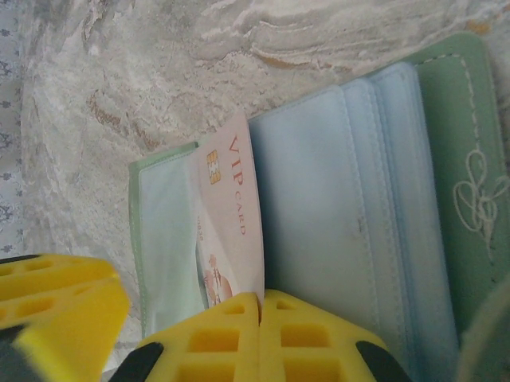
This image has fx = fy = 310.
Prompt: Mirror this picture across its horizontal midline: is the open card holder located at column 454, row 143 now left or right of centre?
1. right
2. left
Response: 1

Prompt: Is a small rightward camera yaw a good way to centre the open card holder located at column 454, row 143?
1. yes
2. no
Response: 1

